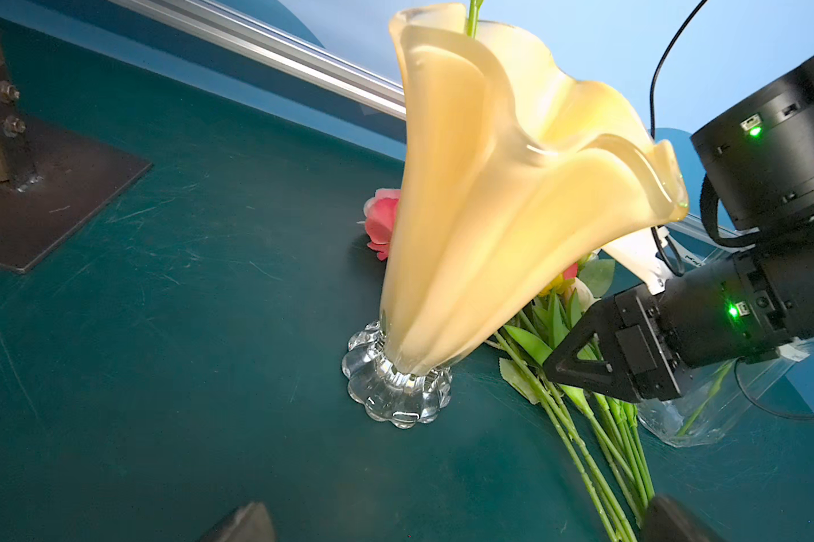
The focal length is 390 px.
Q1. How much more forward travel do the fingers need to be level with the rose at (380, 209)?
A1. ~27.3 centimetres

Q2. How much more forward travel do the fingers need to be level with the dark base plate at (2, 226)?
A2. ~16.7 centimetres

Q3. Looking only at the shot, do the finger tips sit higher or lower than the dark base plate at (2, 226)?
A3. lower

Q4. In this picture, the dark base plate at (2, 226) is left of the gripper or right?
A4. left

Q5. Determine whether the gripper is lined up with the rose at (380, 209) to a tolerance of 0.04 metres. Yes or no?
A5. no

